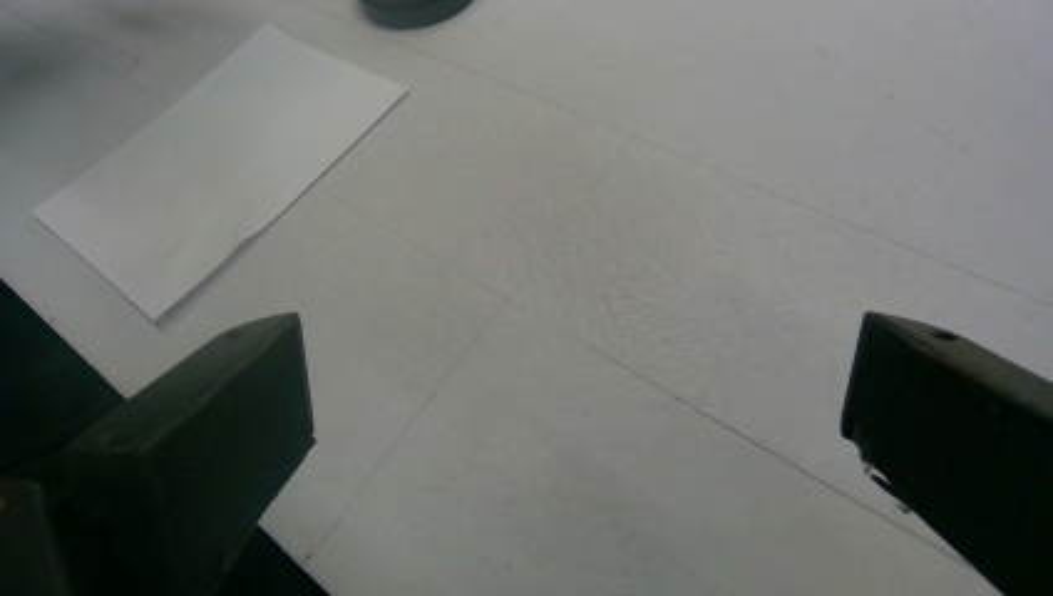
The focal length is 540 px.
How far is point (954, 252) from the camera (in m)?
0.186
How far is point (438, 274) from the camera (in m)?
0.207
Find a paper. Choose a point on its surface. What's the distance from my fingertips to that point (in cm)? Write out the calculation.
Where the fingertips would meet: at (568, 328), depth ≈ 11.2 cm
Paper: at (187, 192), depth ≈ 24.2 cm
Forward = object depth - fingertip depth = 24.2 - 11.2 = 13.0 cm
Right of the fingertips ≈ -16.1 cm
Down from the fingertips ≈ -5.4 cm
Straight-line distance = √(forward² + right² + down²) = √(13.0² + (-16.1)² + (-5.4)²) = 21.4 cm
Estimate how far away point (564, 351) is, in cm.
18.6
